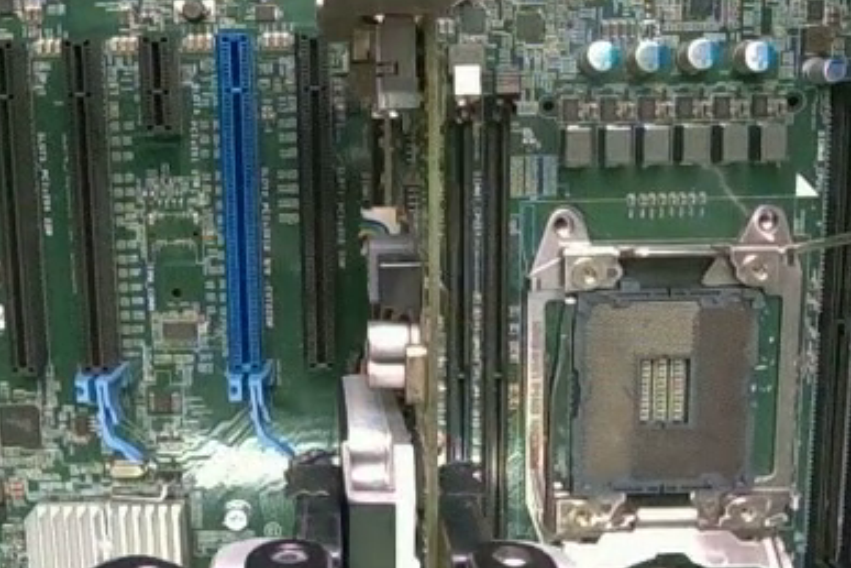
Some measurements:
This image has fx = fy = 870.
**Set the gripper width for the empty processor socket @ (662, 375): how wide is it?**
5.0 centimeters.

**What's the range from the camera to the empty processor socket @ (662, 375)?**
24.1 centimeters.

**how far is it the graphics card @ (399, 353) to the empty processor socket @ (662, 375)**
12.9 centimeters.

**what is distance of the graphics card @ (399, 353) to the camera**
14.3 centimeters.

